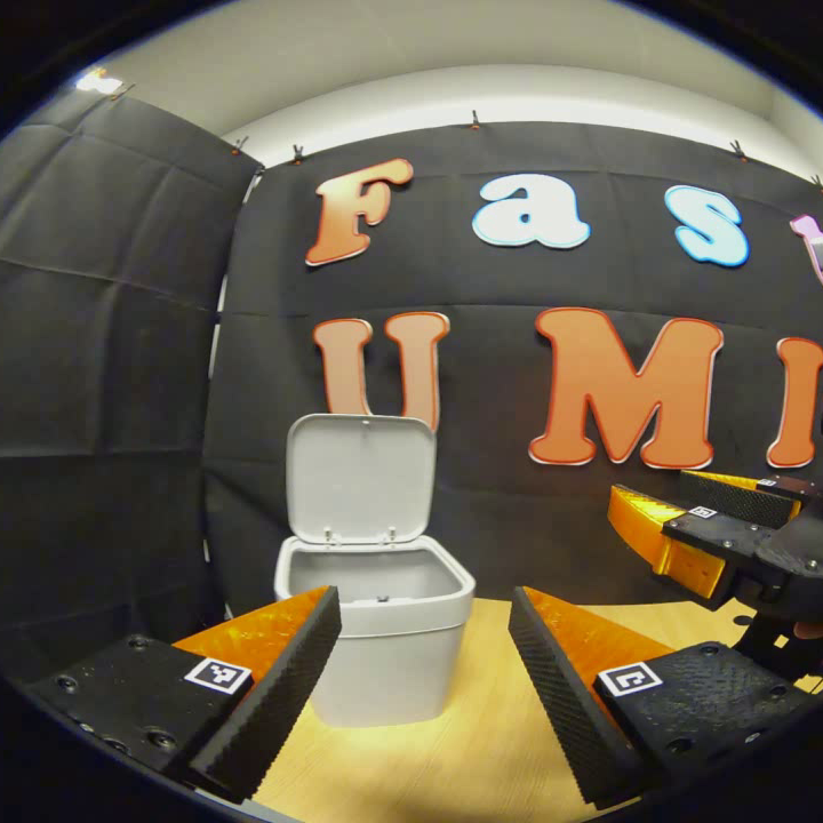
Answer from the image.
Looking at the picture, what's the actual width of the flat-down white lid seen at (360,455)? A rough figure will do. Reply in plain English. The flat-down white lid seen at (360,455) is roughly 21 cm across.
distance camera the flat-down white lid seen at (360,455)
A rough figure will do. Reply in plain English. From the viewpoint of this photo, the flat-down white lid seen at (360,455) is 50 cm away.
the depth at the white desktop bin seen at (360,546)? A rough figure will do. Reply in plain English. In camera coordinates, the white desktop bin seen at (360,546) has a depth of 52 cm.
